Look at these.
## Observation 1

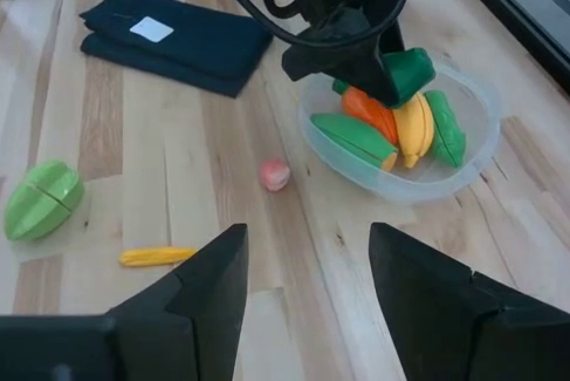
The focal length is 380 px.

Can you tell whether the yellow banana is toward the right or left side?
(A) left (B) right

B

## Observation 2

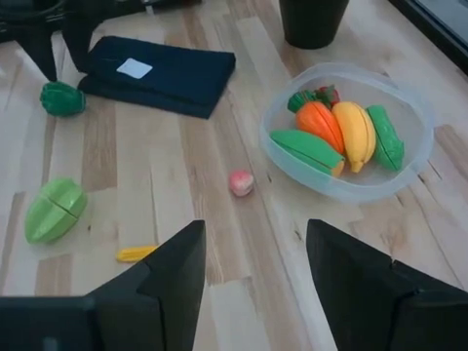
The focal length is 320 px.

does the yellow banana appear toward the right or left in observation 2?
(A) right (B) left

A

